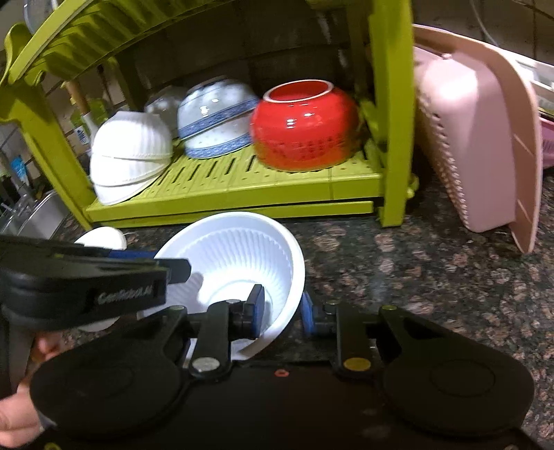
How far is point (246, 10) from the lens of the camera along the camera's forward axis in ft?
1.037

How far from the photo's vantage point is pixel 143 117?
0.264m

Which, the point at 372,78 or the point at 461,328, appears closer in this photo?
the point at 461,328

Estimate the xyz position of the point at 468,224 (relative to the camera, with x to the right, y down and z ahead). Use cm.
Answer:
(17.6, -0.3, 20.1)

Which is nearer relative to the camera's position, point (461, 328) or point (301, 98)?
point (461, 328)

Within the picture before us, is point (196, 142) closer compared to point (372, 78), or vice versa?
point (196, 142)

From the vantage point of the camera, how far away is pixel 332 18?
31.5 centimetres

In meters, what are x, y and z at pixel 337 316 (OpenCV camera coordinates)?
(0.019, 0.032, 0.087)

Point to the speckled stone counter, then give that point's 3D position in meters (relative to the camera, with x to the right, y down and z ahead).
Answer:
(432, 262), at (0.132, 0.032, 0.201)

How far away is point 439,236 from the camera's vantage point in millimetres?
217

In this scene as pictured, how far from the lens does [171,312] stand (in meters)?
0.082

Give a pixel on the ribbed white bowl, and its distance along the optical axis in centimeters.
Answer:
[239, 262], 18.6 centimeters

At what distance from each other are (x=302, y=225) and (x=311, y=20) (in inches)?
13.57

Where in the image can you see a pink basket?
[471,138]

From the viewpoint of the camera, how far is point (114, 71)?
12.78 inches

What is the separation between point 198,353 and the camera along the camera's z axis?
6.0 centimetres

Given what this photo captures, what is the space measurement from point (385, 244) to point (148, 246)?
271 millimetres

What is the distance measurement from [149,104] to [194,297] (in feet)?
1.144

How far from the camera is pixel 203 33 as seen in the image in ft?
1.143

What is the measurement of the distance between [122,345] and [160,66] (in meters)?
0.523
